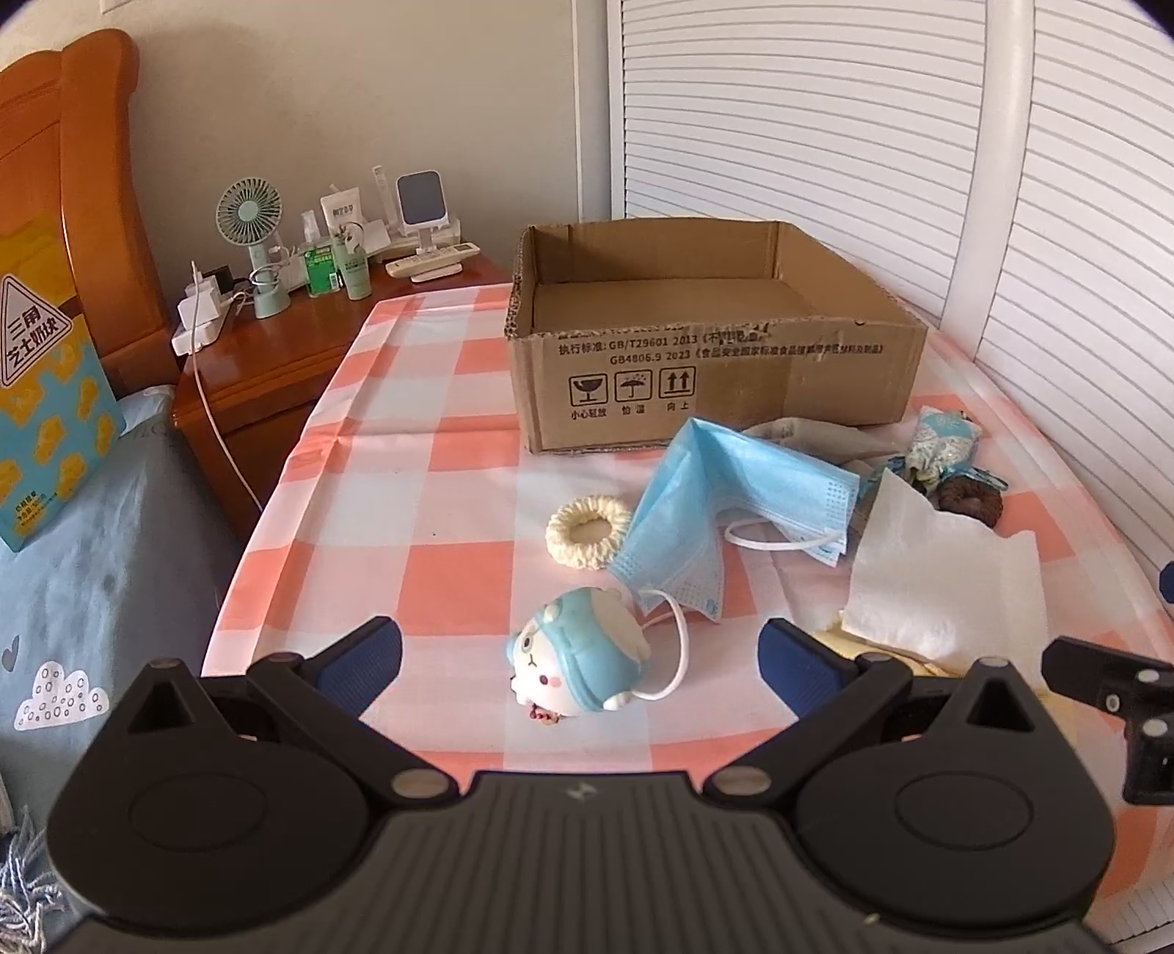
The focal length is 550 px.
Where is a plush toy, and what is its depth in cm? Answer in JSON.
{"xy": [577, 661], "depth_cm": 17.6}
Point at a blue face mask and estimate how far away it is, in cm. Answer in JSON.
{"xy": [727, 500], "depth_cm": 26.0}
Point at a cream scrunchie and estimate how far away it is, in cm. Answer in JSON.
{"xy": [588, 530], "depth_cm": 26.9}
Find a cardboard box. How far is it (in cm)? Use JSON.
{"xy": [705, 397], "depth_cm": 29.3}
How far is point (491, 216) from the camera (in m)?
0.94
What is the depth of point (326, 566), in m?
0.26
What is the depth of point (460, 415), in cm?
35.0
